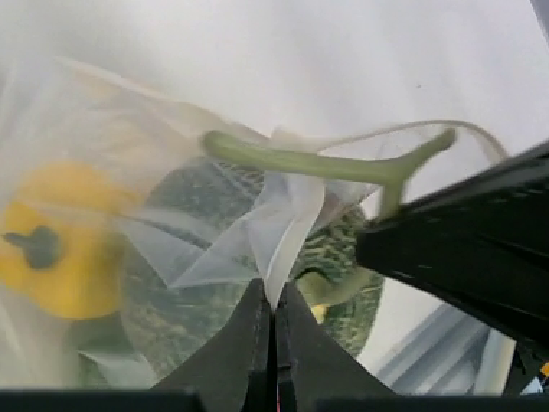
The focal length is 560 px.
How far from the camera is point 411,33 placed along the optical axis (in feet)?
1.804

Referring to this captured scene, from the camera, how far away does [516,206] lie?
0.164 m

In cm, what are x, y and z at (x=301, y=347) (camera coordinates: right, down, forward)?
(0.5, 2.4, 9.5)

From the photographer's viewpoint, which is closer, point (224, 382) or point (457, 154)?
point (224, 382)

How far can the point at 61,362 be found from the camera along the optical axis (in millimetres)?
342

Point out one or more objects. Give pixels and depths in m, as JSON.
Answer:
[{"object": "yellow ball", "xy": [59, 251], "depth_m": 0.330}, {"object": "fruit", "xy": [193, 248], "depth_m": 0.229}]

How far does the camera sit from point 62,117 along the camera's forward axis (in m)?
0.365

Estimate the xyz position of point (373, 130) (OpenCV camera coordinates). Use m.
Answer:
(0.089, -0.067, 0.503)

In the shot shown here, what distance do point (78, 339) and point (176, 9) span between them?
0.245 m

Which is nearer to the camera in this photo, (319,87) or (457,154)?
(319,87)

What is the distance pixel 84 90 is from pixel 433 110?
1.083ft

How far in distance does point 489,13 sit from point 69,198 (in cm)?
50.1

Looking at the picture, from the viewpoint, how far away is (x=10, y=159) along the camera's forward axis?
0.345 m

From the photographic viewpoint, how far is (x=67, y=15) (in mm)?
377

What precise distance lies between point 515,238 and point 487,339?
41.4 cm

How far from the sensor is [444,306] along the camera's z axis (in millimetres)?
518

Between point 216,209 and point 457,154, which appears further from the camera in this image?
point 457,154

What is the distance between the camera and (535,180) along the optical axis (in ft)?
0.521
